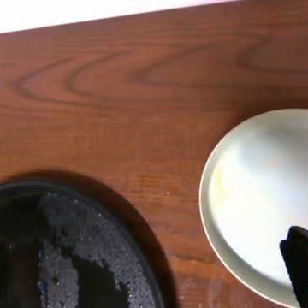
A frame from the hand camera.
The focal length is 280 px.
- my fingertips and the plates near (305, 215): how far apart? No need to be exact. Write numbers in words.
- Twenty-four centimetres
